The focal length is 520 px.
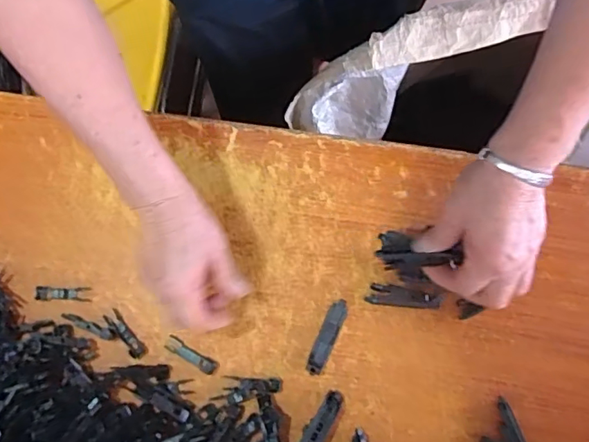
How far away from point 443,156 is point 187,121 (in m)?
0.273

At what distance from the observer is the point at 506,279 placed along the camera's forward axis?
0.413 m

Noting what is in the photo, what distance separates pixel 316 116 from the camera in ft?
1.945

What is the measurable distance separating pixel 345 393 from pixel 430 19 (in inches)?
15.80

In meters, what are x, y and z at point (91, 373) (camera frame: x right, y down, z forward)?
(-0.200, 0.149, 0.510)

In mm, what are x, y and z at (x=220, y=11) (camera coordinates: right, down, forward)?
(-88, -249, 611)

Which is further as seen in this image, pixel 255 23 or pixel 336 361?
pixel 255 23

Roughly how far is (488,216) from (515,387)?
0.219 meters

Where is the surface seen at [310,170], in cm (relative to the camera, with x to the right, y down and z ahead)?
(1.7, -5.3, 54.5)

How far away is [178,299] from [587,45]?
0.345 m

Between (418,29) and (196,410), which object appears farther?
(418,29)

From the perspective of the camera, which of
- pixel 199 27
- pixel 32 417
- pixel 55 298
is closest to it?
pixel 32 417

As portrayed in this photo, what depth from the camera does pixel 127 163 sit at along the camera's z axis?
392 mm

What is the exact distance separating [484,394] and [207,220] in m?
0.317

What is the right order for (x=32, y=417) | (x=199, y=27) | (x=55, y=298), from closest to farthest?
(x=32, y=417) → (x=55, y=298) → (x=199, y=27)

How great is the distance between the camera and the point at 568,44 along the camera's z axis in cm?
33.1

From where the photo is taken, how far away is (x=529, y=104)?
1.158ft

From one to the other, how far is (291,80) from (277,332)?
309 mm

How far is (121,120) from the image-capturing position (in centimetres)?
38.2

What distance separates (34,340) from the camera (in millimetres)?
503

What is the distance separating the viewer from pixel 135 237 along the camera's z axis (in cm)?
53.4

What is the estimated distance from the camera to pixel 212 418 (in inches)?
19.90
